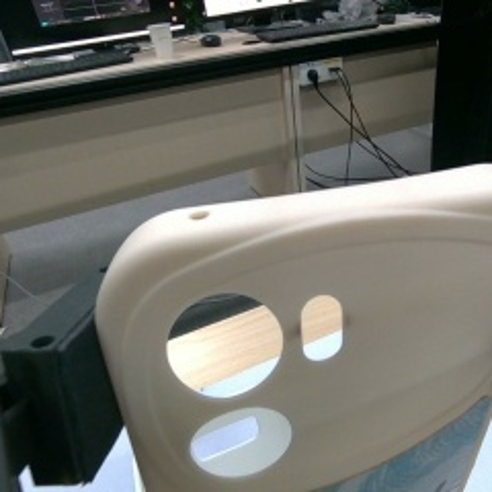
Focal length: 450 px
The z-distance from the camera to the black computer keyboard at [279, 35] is 1500 mm.
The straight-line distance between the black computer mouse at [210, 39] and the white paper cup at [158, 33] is 191 mm.
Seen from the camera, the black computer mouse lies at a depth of 1530 mm.
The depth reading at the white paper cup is 1404 mm.
